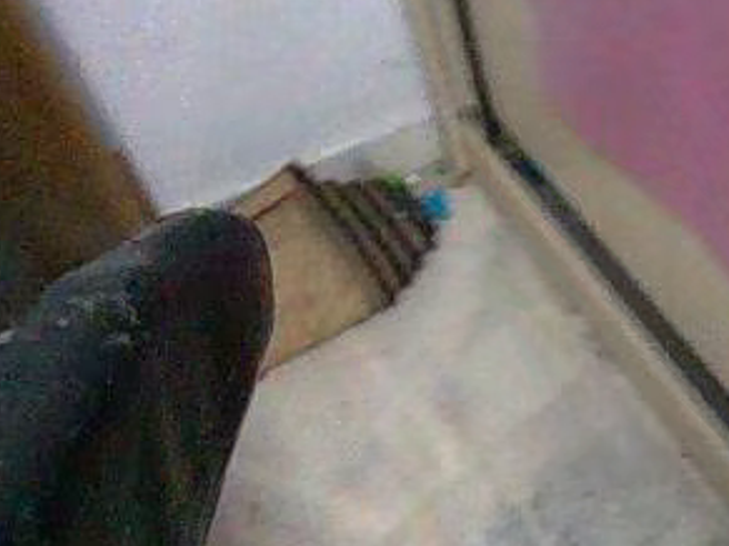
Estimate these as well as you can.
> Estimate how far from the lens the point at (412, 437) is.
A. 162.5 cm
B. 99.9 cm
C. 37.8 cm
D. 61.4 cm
B
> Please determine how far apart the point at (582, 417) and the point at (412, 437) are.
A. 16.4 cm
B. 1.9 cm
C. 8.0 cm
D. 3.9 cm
A
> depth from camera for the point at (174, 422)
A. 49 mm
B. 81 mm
B
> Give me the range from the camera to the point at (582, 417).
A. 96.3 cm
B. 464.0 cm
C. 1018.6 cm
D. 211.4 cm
A
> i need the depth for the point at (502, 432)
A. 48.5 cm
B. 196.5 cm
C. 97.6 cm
C
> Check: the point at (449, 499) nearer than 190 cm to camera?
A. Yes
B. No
A
